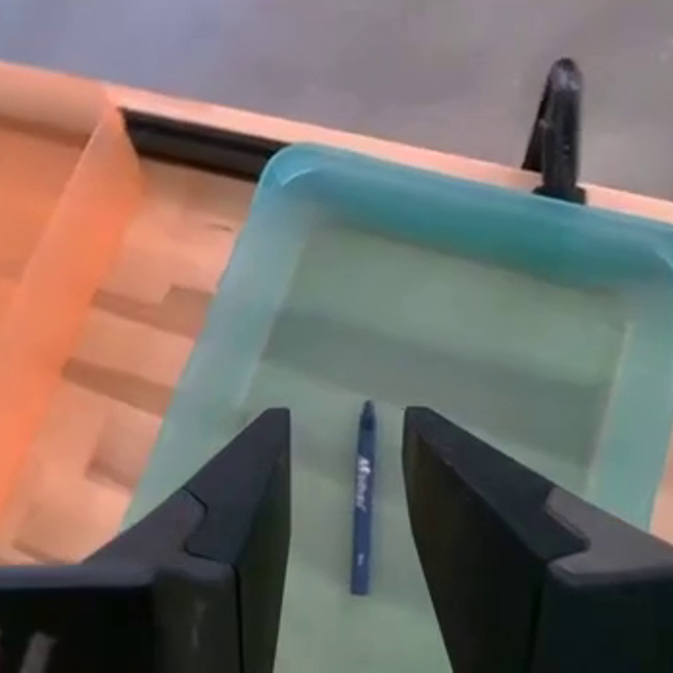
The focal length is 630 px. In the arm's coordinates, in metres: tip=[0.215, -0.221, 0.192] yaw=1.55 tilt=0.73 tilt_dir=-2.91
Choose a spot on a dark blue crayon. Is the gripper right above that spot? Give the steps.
Dark blue crayon: pixel (362, 499)
Spot straight below the gripper: (412, 504)
Offset right in the picture ≈ -0.022 m
Offset up in the picture ≈ 0.003 m
Picture right, in the arm's axes = (cos(yaw), sin(yaw)) = (cos(1.55), sin(1.55)) = (0.021, 1.000)
Picture up, in the arm's axes = (-sin(yaw), cos(yaw)) = (-1.000, 0.021)
Move = offset right × picture right + offset up × picture up = -0.022 × (0.021, 1.000) + 0.003 × (-1.000, 0.021) = (-0.003, -0.022) m
Target = tip + move = (0.215, -0.221) + (-0.003, -0.022) = (0.212, -0.243) m
Length of the move = √((-0.003)² + (-0.022)²) = 0.022 m
Lined up (within 0.02 m)? 0.022 ≥ 0.02, so no
